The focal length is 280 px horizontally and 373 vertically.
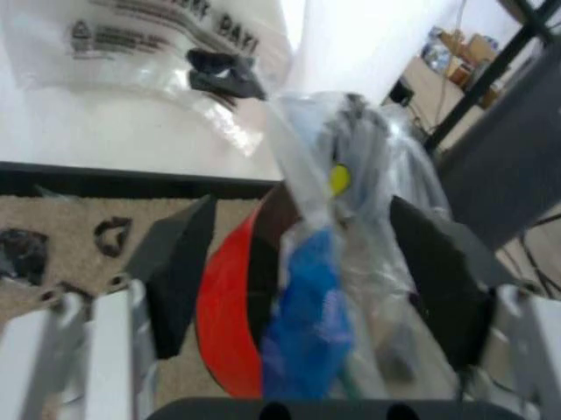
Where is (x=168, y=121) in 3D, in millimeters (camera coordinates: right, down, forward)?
(-181, -112, 467)

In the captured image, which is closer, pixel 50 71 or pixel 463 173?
pixel 50 71

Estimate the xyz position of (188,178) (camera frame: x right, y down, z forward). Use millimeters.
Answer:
(-179, -48, 566)

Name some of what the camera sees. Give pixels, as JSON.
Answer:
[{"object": "bag", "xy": [306, 298]}]

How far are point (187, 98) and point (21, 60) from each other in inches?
7.16

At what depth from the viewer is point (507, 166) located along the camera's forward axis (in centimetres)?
60.1

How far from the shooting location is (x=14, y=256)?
39.4 cm

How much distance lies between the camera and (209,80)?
39.7 cm

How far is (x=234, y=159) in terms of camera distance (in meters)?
0.588

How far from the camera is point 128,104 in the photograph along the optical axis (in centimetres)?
41.9

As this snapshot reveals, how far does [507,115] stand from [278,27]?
1.766 feet

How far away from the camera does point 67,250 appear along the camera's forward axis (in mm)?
434

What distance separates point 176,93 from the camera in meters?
0.415

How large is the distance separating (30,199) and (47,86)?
18.8 cm

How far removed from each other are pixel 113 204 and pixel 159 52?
23.9 centimetres

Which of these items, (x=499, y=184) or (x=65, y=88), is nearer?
(x=65, y=88)

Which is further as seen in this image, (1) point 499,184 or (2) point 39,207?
(1) point 499,184

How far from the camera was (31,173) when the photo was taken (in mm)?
421
